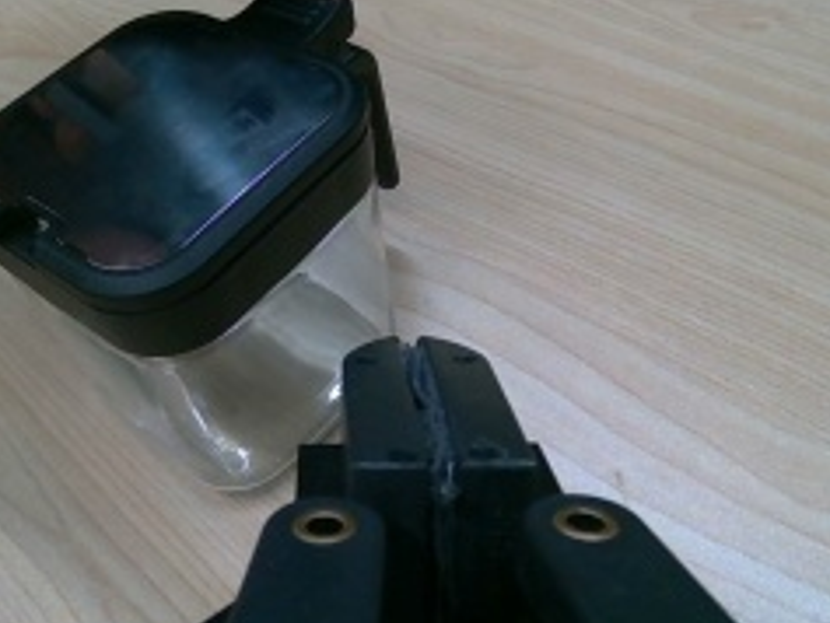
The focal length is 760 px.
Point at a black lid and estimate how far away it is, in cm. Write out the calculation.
Position in the image: (141, 173)
Opposite edges: (40, 287), (294, 50)
Size in the image = √((294 − 40)² + (287 − 50)²) = 347 px
Real size ≈ 7.3 cm
Depth = focal length × real size / size in the image = 760 × 7.3 / 347 = 16.0 cm
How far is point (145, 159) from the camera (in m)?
0.15
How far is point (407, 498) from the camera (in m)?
0.08
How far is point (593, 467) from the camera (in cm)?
19.5
